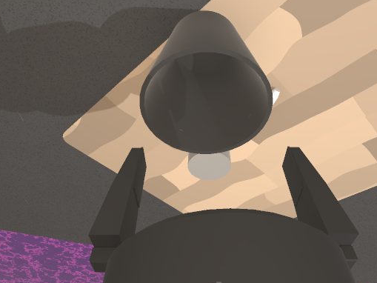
### What's nearer the camera in this picture, the cup seen at 205,88 or pixel 14,94?
(A) pixel 14,94
(B) the cup seen at 205,88
B

### Which sits closer to the camera, pixel 25,79 or pixel 280,159, in this frame?
(A) pixel 280,159
(B) pixel 25,79
B

### how far between the cup seen at 205,88 and pixel 14,94
(A) 10.3 centimeters
(B) 19.9 centimeters
(C) 5.3 centimeters
(D) 38.5 centimeters
B

### How far is pixel 262,135 from pixel 280,159?
(A) 10.0 centimeters
(B) 5.0 centimeters
B

